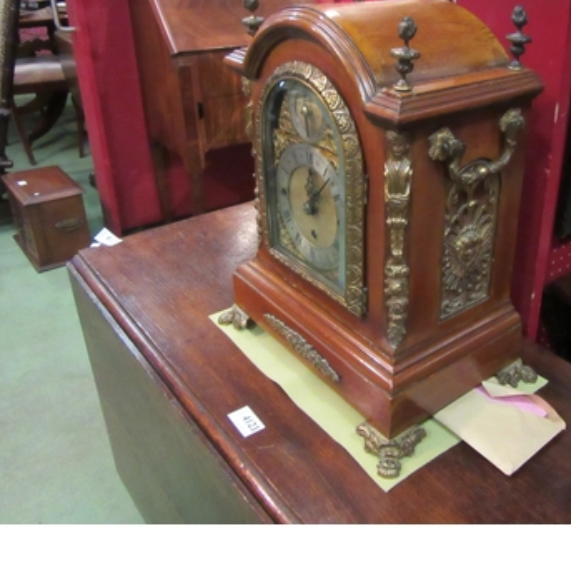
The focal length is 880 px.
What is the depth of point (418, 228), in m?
0.768
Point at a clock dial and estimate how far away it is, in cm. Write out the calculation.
Pixel: (313, 182)
Edge pixels: (293, 62), (350, 308)
Size in pixels = √((350 - 293)² + (308 - 62)²) = 253 px
Actual size ≈ 24.1 cm
Depth = focal length · actual size / size in pixels = 880 · 24.1 / 253 = 83.8 cm
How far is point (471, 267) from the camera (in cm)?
83.6
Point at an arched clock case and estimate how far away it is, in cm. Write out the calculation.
Pixel: (387, 202)
Edge pixels: (377, 2), (390, 468)
Size in pixels = √((390 - 377)² + (468 - 2)²) = 466 px
Actual size ≈ 42.7 cm
Depth = focal length · actual size / size in pixels = 880 · 42.7 / 466 = 80.6 cm
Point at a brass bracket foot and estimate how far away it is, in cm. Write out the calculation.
Pixel: (390, 448)
Edge pixels: (365, 446), (413, 448)
Size in pixels = √((413 - 365)² + (448 - 446)²) = 48 px
Actual size ≈ 4.4 cm
Depth = focal length · actual size / size in pixels = 880 · 4.4 / 48 = 80.7 cm
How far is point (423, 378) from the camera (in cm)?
81.6
